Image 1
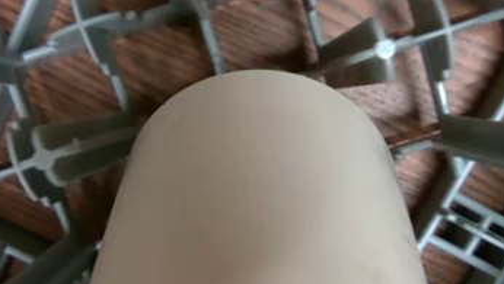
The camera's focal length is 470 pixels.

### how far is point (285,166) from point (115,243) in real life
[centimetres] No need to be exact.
That's roughly 3cm.

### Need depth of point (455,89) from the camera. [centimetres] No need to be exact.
It's roughly 18cm from the lens.

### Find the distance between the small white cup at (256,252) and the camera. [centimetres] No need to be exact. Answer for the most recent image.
I'd say 7cm.

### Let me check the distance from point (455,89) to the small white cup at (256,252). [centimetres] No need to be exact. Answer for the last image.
Looks like 14cm.

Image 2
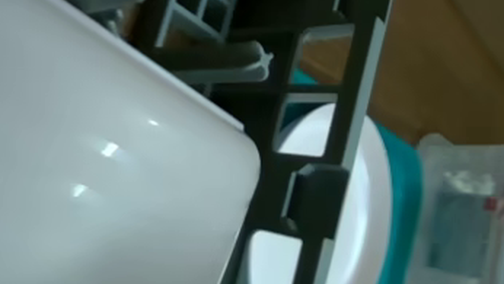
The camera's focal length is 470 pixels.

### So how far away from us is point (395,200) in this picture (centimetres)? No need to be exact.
Its depth is about 47cm.

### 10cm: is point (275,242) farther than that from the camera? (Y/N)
Y

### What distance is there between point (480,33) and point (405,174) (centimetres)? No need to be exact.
Around 27cm.

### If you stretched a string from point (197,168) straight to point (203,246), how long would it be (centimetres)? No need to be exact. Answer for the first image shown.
It comes to 2cm.

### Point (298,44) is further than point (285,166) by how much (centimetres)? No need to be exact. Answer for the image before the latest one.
by 10cm

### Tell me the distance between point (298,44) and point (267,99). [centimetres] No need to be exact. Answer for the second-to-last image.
Best guess: 9cm.

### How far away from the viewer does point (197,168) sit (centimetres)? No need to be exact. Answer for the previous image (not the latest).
Somewhere near 9cm.

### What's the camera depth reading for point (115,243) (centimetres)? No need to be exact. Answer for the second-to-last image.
About 8cm from the camera.

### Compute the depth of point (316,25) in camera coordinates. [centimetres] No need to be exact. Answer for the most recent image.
22cm.

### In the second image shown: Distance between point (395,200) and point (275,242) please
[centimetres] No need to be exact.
I'd say 20cm.

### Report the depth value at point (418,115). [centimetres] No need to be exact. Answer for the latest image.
50cm or so.

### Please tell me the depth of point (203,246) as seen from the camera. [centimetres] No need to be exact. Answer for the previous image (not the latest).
7cm from the camera.

